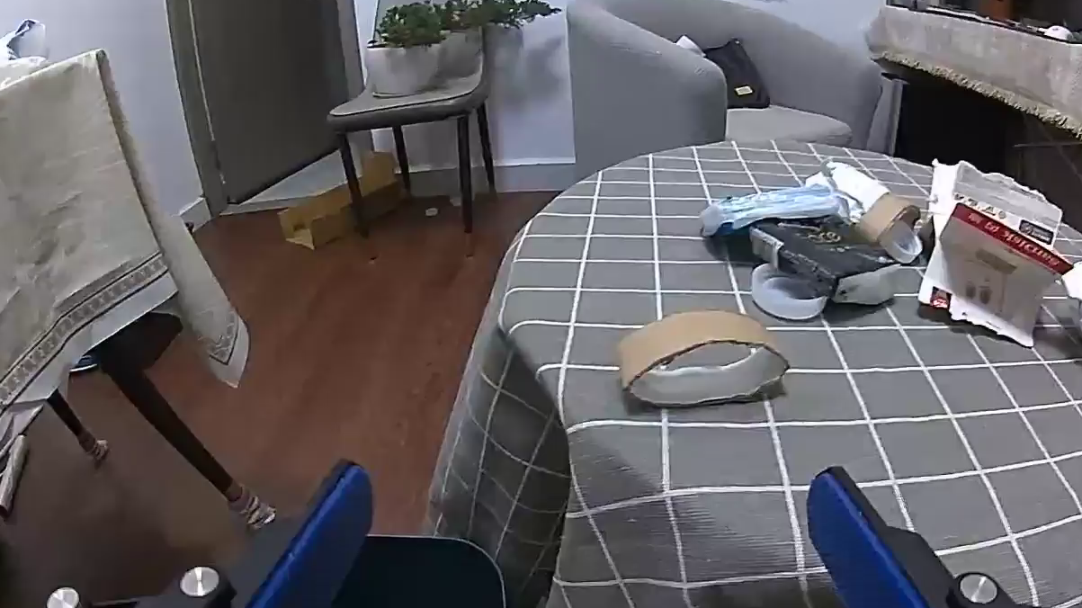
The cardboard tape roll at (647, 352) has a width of 1.4 inches.
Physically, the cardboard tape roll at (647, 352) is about 2.4 inches in length.
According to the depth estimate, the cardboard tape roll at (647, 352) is 7.9 inches from the camera.
